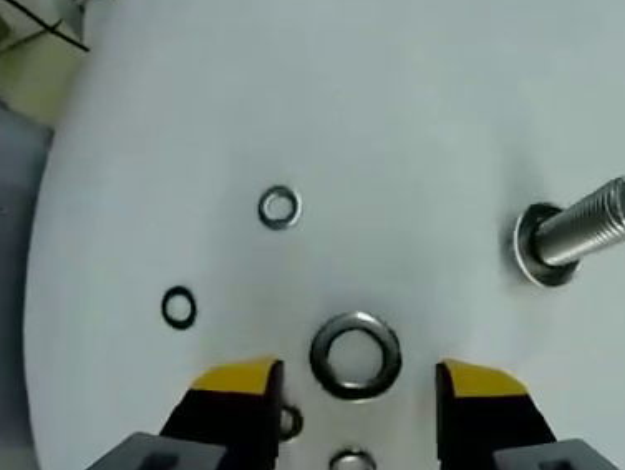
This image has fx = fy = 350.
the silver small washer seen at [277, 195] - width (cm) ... 1.9
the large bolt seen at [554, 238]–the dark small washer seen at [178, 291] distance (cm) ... 15.1
